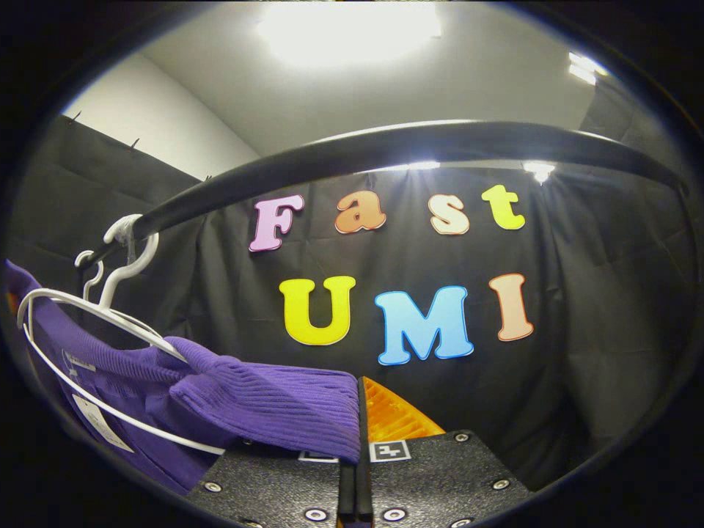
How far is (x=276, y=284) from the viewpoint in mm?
987

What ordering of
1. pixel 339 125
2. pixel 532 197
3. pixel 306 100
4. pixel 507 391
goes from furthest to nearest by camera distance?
1. pixel 339 125
2. pixel 306 100
3. pixel 532 197
4. pixel 507 391

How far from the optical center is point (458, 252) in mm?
892

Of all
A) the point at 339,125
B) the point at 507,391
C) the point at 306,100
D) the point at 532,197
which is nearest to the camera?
the point at 507,391

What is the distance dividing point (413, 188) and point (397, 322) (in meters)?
0.707

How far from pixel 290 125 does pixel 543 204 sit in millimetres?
2470

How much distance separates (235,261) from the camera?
1.072 meters

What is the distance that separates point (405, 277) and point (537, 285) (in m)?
0.585

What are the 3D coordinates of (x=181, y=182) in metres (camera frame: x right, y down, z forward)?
(-1.084, -0.598, 1.125)

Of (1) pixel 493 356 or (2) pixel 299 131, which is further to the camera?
(2) pixel 299 131

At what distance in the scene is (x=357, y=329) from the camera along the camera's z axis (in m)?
0.852

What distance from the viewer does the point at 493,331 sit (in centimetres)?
74.5

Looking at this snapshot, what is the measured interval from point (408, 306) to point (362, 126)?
2.274 m

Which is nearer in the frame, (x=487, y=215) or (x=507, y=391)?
(x=507, y=391)

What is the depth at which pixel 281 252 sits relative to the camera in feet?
3.442

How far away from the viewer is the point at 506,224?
0.885 m

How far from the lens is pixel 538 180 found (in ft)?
2.968

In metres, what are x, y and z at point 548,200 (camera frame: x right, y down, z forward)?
(0.949, -0.357, 0.803)

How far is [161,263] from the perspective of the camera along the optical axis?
3.351 feet

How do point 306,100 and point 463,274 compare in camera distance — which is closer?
point 463,274

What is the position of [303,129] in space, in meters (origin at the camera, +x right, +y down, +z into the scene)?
(-0.544, -1.700, 2.186)

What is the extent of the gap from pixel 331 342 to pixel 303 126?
246.9 centimetres

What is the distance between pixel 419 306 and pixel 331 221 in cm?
58.3
